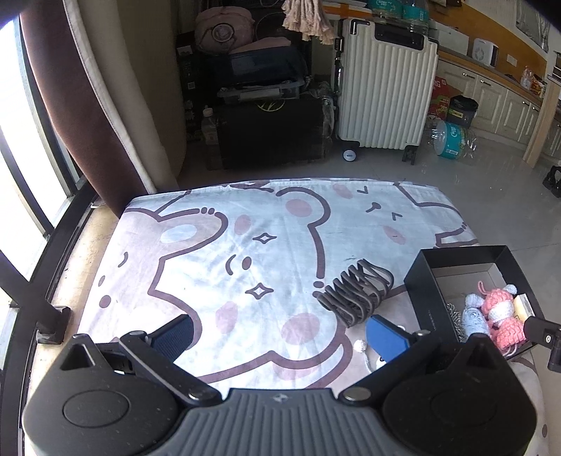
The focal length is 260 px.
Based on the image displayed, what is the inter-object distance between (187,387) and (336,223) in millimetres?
418

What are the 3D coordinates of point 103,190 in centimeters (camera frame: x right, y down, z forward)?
(-36.8, -13.8, 44.6)

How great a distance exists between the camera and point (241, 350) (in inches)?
11.94

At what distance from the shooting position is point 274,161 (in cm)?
84.5

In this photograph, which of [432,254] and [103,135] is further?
[103,135]

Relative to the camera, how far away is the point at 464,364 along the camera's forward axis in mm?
63

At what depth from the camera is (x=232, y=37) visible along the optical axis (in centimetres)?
60.5

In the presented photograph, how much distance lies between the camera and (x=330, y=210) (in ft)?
1.54

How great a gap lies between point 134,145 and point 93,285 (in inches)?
10.57

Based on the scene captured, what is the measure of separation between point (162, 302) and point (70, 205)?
359 mm

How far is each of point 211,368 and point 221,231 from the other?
9.14 inches

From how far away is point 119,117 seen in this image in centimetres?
34.2

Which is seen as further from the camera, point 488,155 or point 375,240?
point 488,155

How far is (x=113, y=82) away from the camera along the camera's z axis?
295 mm

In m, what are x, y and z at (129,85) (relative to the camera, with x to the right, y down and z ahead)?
(-0.261, -0.298, 0.327)

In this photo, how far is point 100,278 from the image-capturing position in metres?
0.39

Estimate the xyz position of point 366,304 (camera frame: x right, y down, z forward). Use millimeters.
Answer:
(103, 57, 294)

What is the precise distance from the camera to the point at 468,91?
106.0 cm

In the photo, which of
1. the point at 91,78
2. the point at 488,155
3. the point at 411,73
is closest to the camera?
the point at 91,78

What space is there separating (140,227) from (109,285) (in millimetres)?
136

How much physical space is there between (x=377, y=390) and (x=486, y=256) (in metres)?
0.43

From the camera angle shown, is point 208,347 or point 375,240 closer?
point 208,347

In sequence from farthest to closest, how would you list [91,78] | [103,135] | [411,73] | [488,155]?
[488,155] → [411,73] → [103,135] → [91,78]
